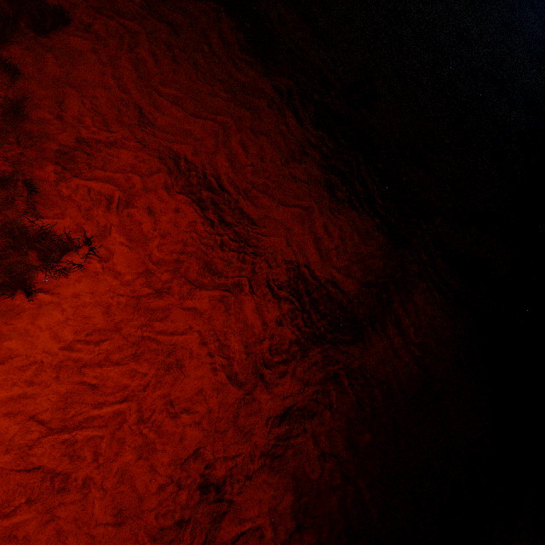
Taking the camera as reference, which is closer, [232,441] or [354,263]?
[232,441]

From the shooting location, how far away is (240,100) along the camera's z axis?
3.46 metres

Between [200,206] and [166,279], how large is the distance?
84 cm

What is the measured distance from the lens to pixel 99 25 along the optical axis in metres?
2.84

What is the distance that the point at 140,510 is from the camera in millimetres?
1884

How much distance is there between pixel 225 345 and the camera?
2455 mm

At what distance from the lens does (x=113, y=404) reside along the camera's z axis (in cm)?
199

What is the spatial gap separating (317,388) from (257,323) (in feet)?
2.86

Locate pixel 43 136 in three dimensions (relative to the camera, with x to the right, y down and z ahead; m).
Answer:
(-1.97, -1.17, 2.34)

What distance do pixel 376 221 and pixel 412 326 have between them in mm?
1473

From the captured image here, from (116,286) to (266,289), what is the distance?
134 centimetres

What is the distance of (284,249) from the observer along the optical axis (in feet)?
9.91

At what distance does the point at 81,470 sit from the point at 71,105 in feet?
9.86

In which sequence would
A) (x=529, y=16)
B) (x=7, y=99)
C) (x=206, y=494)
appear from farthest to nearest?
(x=529, y=16) → (x=7, y=99) → (x=206, y=494)

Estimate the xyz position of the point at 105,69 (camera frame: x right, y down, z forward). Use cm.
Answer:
(-170, -206, 277)

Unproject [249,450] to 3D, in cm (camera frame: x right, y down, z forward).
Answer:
(-19, 147, 225)

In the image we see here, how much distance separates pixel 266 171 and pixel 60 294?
239 cm

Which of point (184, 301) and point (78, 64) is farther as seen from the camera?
point (78, 64)

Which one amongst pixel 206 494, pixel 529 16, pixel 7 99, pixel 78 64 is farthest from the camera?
pixel 529 16

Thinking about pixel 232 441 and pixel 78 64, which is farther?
pixel 78 64

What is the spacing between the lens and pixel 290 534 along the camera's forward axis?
86.7 inches

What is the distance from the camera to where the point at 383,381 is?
303 cm

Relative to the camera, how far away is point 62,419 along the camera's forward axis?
1.87 metres
